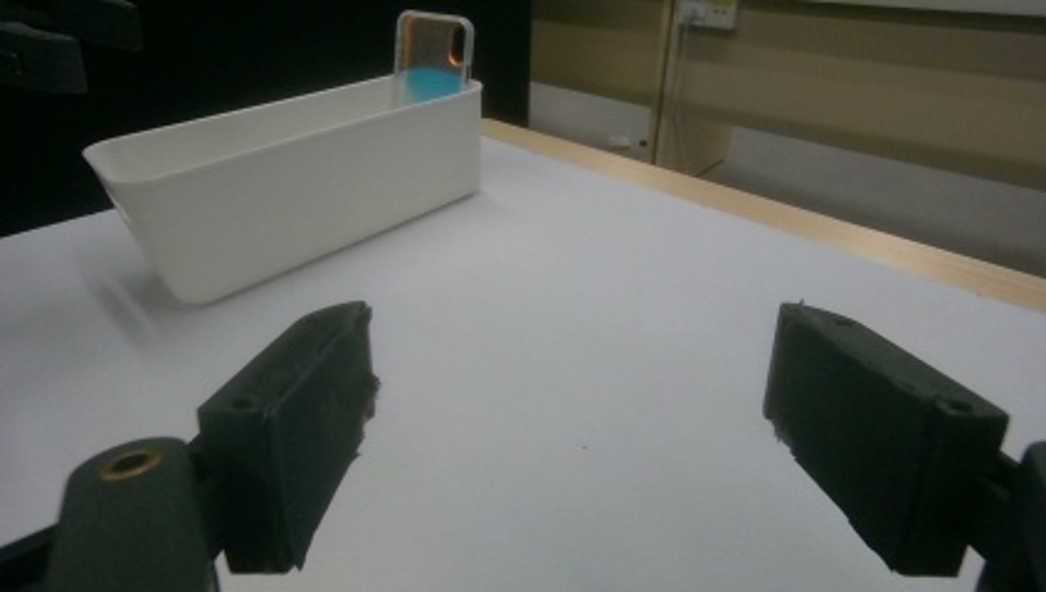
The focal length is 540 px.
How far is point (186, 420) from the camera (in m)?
0.276
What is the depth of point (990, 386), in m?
0.290
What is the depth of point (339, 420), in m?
0.082
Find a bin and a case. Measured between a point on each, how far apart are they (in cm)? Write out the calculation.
Bin: at (297, 186), depth ≈ 36.1 cm
Case: at (430, 57), depth ≈ 46.4 cm
Gap across the image ≈ 15.1 cm
Depth gap = 46.4 - 36.1 = 10.3 cm
Straight-line distance = sqrt(gap across the image^2 + depth gap^2) = sqrt(15.1^2 + 10.3^2) = 18.3 cm
